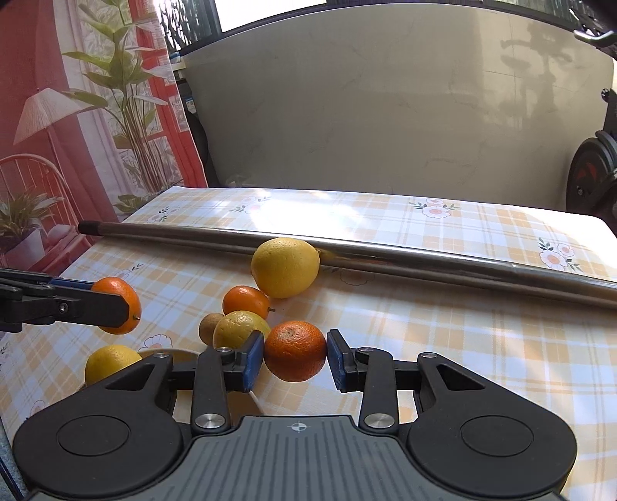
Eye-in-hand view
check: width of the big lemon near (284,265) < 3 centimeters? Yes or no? No.
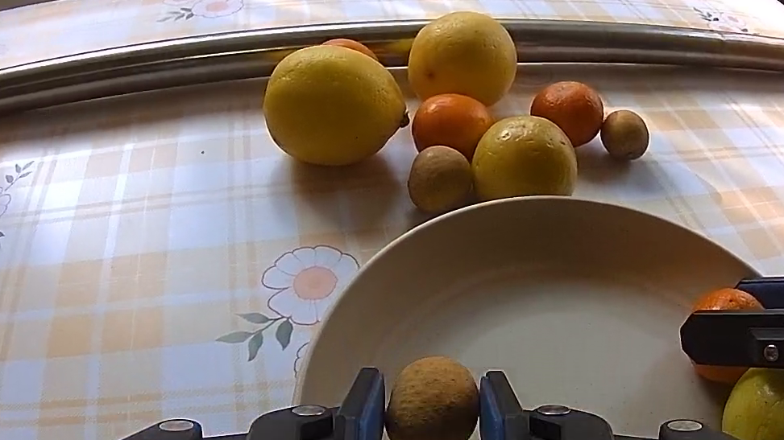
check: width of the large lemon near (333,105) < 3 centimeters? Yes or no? No.
